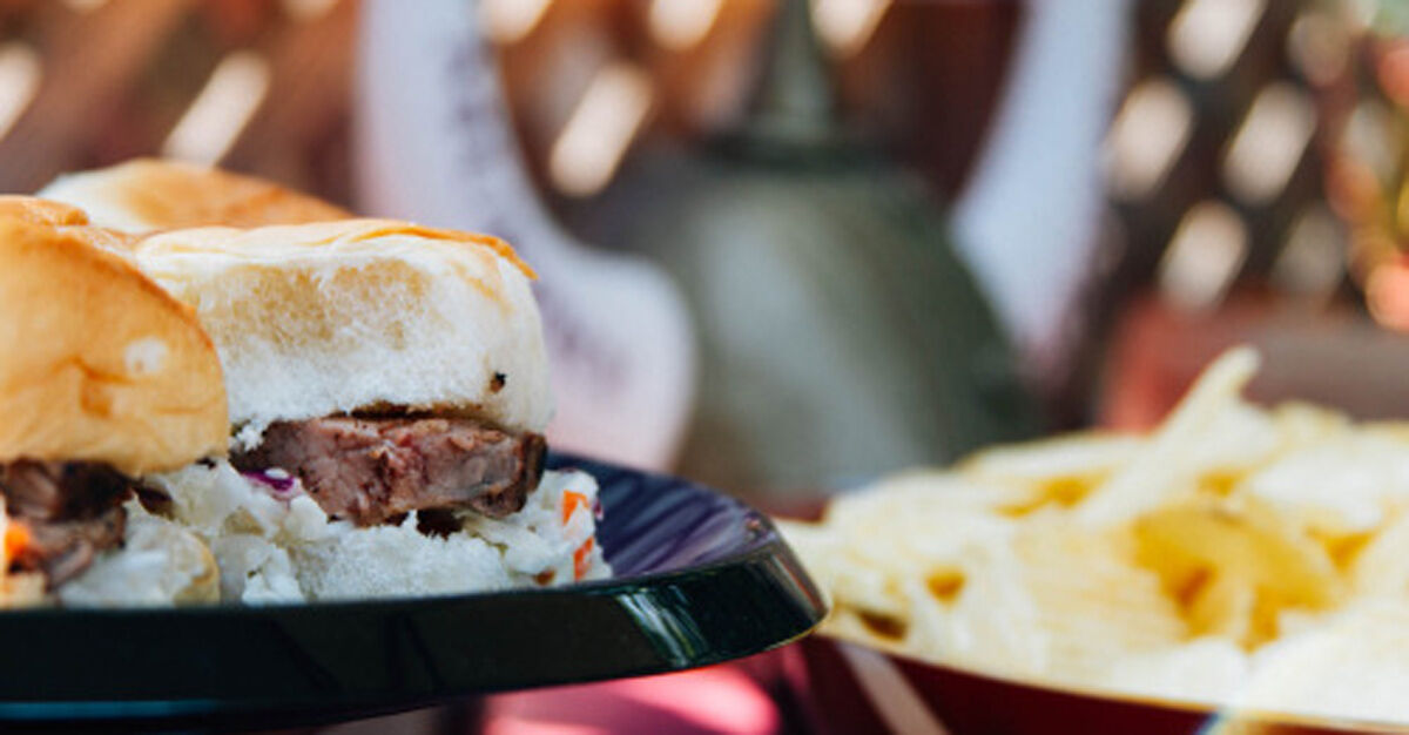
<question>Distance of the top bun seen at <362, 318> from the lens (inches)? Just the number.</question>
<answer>14.7</answer>
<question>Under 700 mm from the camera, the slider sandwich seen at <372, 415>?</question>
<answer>Yep</answer>
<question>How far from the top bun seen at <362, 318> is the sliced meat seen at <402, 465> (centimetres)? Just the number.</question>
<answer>2.5</answer>
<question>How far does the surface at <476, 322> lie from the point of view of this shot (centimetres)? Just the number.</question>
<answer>37.8</answer>
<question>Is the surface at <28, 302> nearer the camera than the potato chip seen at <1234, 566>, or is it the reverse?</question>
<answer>surface at <28, 302></answer>
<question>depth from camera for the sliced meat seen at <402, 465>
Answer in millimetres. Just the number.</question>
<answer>363</answer>
